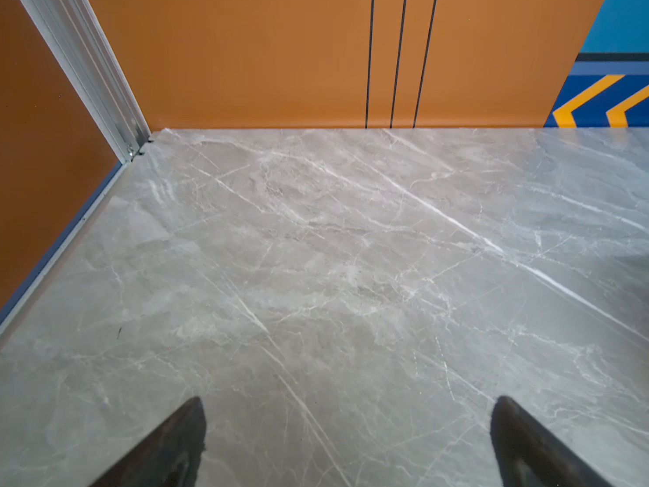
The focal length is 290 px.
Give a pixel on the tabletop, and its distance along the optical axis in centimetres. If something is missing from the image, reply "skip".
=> (x=350, y=261), 26.4 centimeters
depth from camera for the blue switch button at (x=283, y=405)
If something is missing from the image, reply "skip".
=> skip
